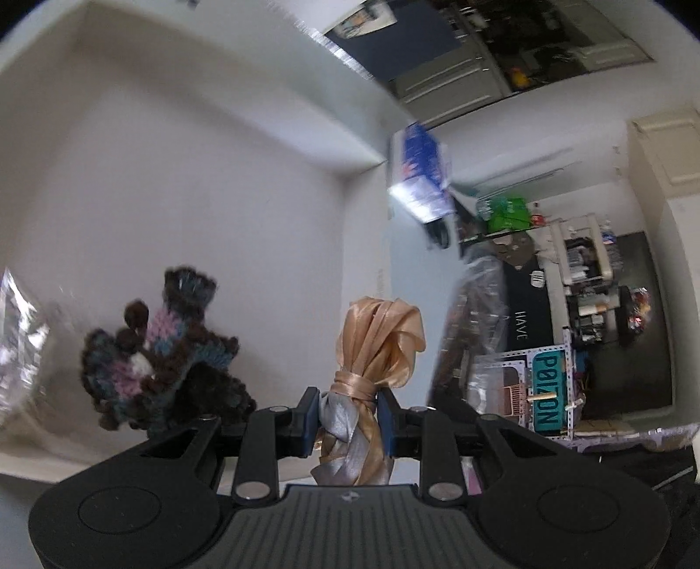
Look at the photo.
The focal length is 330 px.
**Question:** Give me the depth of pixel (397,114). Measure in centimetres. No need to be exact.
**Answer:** 45 centimetres.

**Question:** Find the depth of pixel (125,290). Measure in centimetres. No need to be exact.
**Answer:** Maybe 15 centimetres.

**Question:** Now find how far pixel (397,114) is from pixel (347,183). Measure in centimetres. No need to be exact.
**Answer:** Somewhere around 26 centimetres.

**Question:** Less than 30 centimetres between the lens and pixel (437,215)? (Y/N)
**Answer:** N

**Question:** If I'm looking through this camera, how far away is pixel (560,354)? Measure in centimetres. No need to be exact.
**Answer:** It's roughly 114 centimetres from the lens.

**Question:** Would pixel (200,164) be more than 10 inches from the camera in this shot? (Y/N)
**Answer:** N

